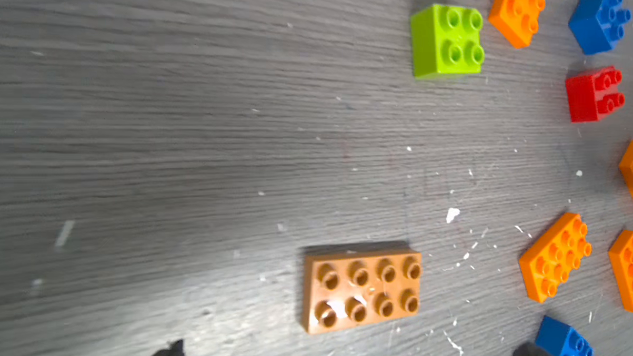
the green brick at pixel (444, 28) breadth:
3.6 cm
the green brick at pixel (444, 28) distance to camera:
17.7 cm
